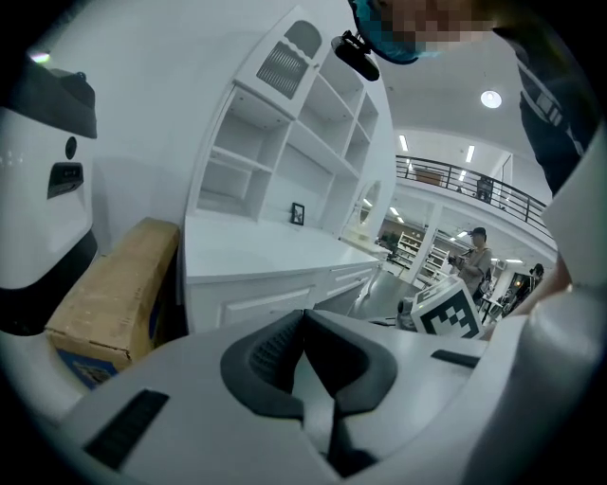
Depth reading at the cabinet located at (266, 284)? [mm] Use a full sentence. Relative to the camera, the cabinet located at (266, 284) sits at a depth of 299 mm.
Tell me the distance from the camera to the spot at pixel (193, 306). [mm] Use a full sentence. The distance between the camera and the spot at pixel (193, 306) comes out to 204 mm.
Please give distance of the spot at pixel (414, 182) from the cabinet located at (266, 284). [mm] Use a full sentence. distance from the spot at pixel (414, 182) to the cabinet located at (266, 284) is roughly 4340 mm
